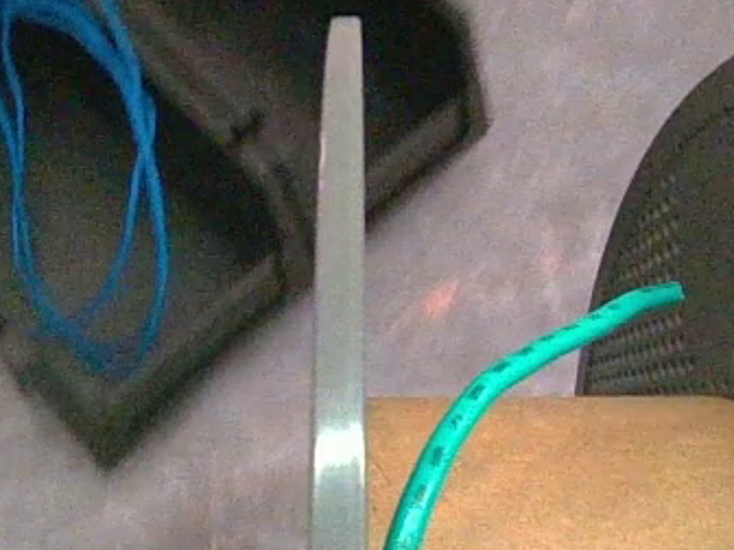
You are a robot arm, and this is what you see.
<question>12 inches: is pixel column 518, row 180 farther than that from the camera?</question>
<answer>yep</answer>
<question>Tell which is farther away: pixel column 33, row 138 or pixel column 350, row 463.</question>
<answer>pixel column 33, row 138</answer>
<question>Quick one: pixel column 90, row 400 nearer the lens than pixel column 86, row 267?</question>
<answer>yep</answer>
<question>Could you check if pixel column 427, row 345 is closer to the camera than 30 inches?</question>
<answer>yep</answer>
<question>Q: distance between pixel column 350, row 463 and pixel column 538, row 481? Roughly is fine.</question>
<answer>about 3 inches</answer>
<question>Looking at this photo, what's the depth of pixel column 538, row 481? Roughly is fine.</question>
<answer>about 5 inches</answer>
